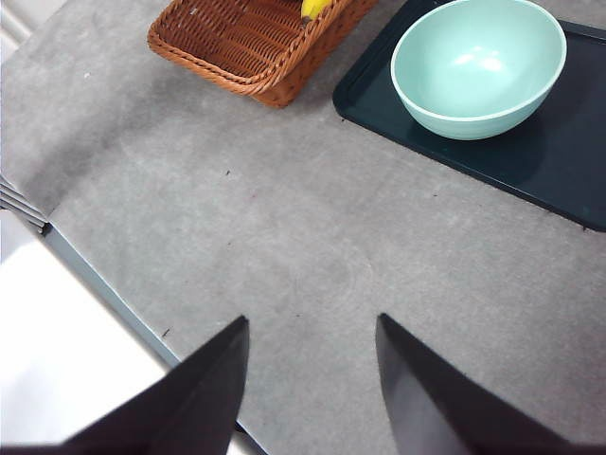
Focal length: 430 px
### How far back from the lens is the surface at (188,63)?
~40.6 cm

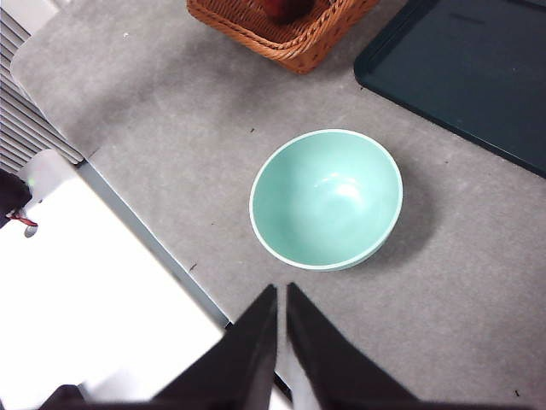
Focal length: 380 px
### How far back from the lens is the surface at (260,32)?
~46.6 cm

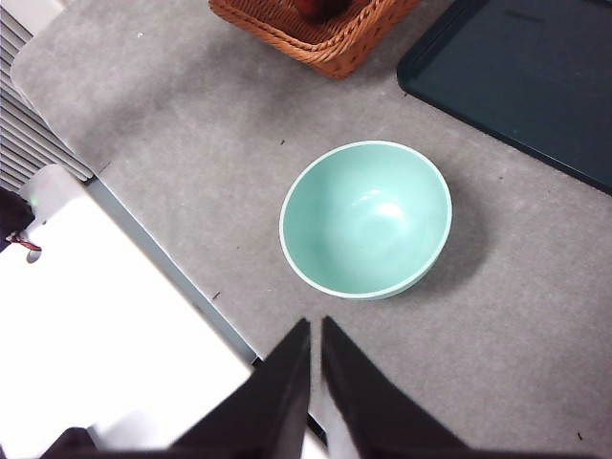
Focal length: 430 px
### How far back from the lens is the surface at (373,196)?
~34.6 cm

